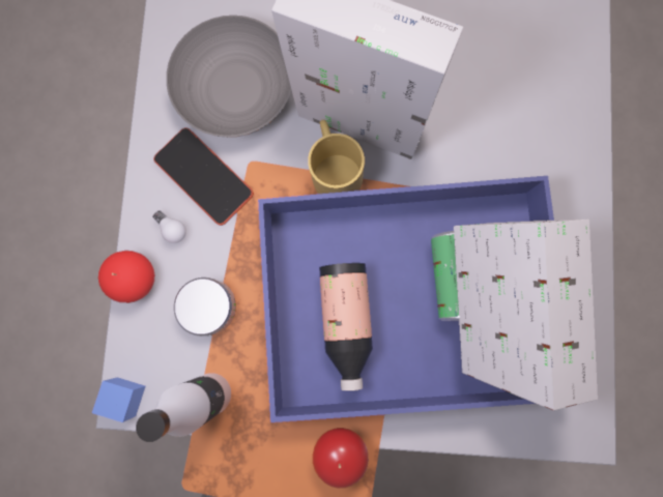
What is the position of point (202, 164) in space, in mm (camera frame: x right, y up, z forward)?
(-199, 130, 792)

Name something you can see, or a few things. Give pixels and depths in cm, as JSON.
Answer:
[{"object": "can", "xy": [204, 307], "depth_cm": 73.5}, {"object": "mug", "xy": [336, 163], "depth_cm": 78.9}, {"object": "box", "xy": [528, 309], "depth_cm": 55.5}, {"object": "bowl", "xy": [228, 77], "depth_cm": 81.5}]

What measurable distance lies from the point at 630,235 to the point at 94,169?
164.6 cm

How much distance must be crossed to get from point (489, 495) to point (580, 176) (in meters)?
1.042

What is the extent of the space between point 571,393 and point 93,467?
4.660 ft

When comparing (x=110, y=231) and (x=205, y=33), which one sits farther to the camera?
(x=110, y=231)

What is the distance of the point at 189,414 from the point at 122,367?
0.757ft

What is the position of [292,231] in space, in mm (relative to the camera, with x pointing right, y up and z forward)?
(-59, 26, 778)

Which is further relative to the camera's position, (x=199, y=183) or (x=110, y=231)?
(x=110, y=231)

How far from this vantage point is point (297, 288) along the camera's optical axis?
0.766 m

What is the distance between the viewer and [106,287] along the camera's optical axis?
0.715m

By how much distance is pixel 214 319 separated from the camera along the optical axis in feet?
2.401

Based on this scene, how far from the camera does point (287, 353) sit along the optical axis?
2.471ft

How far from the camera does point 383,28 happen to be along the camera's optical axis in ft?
1.709

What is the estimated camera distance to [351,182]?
2.280 feet

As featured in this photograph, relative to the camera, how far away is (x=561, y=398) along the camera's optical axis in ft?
1.761

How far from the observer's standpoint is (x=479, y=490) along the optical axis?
4.729 feet

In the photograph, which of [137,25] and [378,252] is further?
[137,25]
